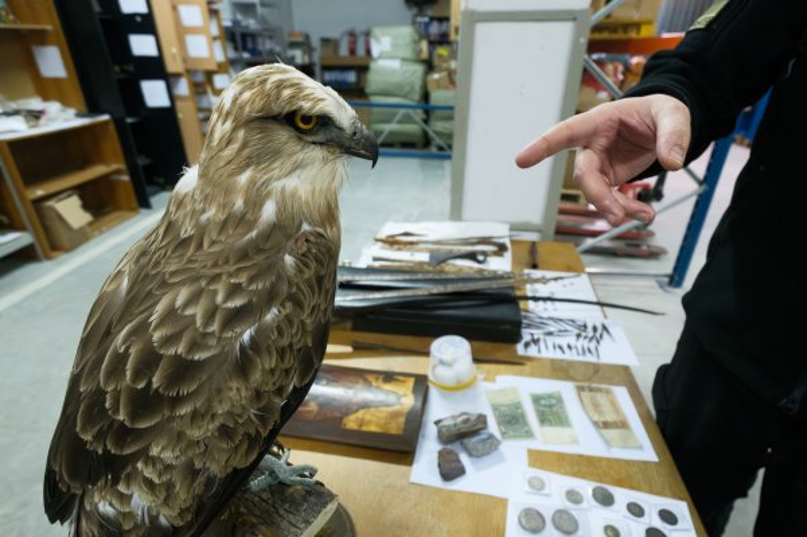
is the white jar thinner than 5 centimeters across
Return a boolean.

false

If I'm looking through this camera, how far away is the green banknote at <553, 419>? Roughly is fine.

approx. 81 centimeters

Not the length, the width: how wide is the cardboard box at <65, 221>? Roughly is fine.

approx. 24 centimeters

